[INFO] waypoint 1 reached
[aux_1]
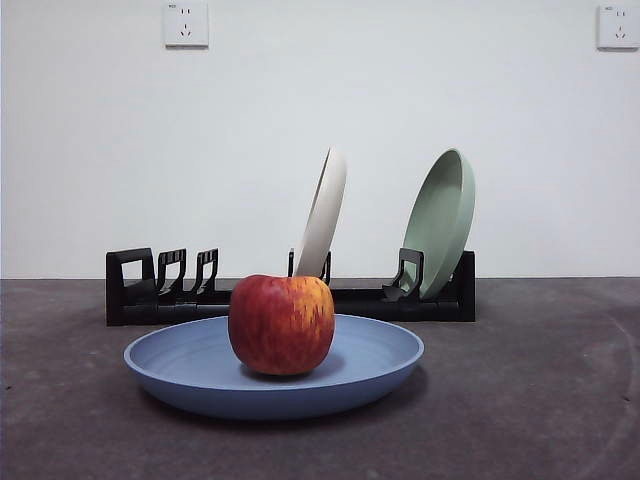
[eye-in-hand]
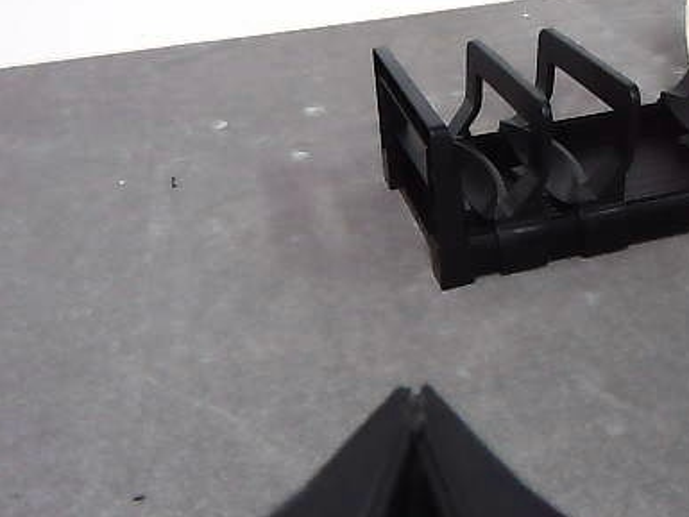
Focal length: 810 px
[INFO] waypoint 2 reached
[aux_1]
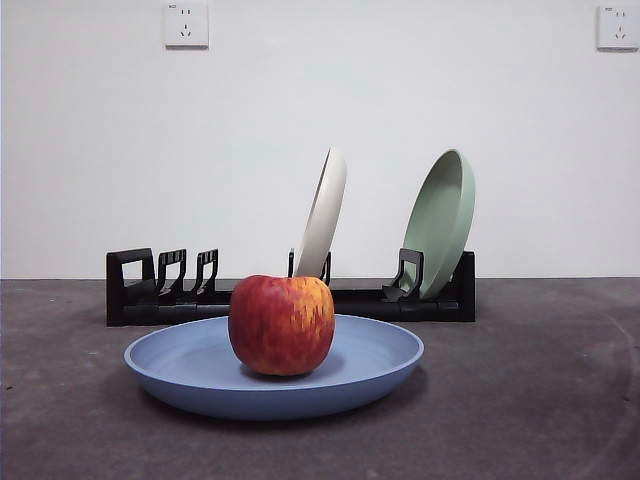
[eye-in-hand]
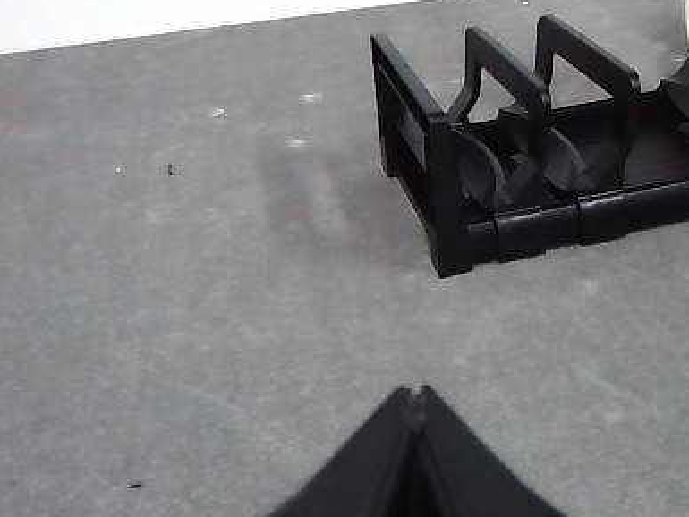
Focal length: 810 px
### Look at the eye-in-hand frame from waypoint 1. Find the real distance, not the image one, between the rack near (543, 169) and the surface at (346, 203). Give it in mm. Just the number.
120

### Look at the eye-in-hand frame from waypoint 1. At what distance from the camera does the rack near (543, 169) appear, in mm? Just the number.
377

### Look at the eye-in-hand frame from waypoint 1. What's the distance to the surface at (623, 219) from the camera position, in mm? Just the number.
373

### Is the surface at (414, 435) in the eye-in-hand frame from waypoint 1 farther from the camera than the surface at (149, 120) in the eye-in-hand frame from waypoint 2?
No

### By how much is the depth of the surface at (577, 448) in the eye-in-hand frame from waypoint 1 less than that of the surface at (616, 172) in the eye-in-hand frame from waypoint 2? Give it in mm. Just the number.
99

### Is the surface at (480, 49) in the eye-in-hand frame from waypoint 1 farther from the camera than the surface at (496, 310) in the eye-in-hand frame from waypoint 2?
Yes

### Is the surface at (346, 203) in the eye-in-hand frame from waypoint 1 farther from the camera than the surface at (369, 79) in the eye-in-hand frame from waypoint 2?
No

